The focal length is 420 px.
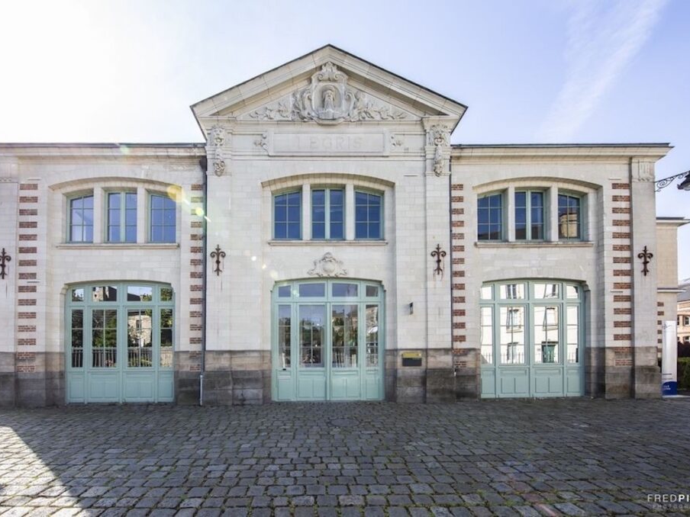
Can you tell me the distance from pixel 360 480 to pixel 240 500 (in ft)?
5.01

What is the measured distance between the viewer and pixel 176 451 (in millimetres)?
6626

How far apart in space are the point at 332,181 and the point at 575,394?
8571mm

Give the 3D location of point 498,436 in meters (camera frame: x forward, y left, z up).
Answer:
(7.51, -2.68, -3.13)

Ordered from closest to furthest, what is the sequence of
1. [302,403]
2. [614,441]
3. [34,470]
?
[34,470]
[614,441]
[302,403]

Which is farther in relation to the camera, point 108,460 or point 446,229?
point 446,229

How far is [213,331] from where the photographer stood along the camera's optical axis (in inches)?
406

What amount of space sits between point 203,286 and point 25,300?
4440 millimetres

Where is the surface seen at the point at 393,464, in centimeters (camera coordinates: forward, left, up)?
(605, -68, -292)

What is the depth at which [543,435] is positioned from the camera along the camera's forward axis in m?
7.58

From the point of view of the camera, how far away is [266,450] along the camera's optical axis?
6660mm

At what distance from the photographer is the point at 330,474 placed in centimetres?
565

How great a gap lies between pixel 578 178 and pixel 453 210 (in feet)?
11.6

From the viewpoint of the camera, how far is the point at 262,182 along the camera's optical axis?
35.5ft

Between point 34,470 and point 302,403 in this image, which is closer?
point 34,470

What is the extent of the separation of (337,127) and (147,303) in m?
6.68

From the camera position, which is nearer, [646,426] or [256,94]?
[646,426]

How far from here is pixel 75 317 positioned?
10.9 m

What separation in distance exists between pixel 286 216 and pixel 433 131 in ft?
14.5

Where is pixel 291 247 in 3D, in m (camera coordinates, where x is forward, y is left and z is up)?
(10.88, 1.39, 0.29)

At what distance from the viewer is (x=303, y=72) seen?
1068 centimetres

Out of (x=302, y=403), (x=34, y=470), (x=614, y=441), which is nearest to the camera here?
(x=34, y=470)

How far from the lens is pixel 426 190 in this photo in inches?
429
